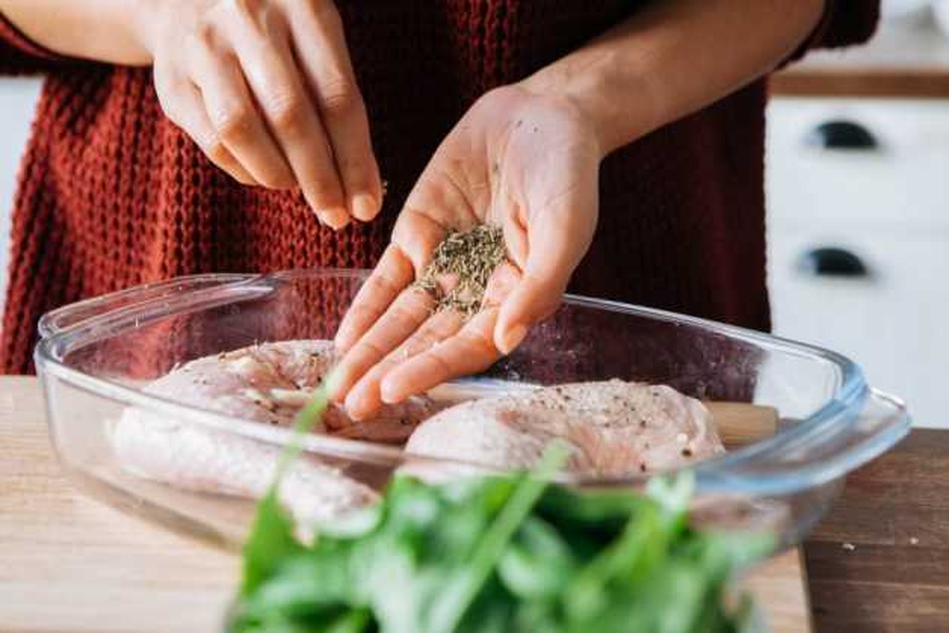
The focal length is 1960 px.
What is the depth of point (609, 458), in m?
0.759
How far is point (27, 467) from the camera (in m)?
0.780
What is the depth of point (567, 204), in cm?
75.6
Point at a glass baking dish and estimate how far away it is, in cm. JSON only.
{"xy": [579, 342], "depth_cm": 85.9}
